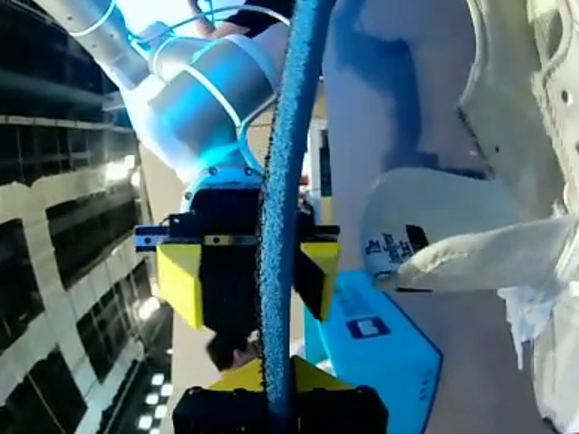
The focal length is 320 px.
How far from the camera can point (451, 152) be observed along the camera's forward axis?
312mm

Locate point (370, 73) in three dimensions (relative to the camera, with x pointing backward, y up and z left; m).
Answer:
(-0.519, 0.261, -0.148)

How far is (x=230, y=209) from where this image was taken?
20.6cm

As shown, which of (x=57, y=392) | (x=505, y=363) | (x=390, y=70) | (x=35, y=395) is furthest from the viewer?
(x=57, y=392)

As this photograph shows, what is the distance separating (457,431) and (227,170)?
0.40 meters

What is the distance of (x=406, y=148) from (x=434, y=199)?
0.34 m

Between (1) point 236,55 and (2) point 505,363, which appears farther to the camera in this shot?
(1) point 236,55

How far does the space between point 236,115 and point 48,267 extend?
16.959 feet

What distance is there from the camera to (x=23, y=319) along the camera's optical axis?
10.137ft

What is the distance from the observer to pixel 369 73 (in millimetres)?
530

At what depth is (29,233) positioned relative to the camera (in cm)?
351.2

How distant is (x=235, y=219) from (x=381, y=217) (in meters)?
0.11

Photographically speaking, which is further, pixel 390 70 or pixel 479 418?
pixel 390 70

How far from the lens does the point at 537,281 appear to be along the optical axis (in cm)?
8.5

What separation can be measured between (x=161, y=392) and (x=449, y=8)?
683.5 cm

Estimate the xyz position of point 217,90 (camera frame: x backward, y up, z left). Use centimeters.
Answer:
(-31.0, 13.5, 7.5)

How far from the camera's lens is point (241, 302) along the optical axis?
0.742ft

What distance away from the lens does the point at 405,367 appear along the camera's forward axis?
0.34 meters

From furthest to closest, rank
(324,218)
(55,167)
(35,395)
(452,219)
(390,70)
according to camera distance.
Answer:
(55,167) → (35,395) → (324,218) → (390,70) → (452,219)

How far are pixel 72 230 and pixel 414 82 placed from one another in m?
5.75

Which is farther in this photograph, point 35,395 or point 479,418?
point 35,395

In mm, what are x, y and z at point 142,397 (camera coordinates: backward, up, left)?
(-5110, -3609, 2965)

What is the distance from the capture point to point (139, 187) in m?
6.68
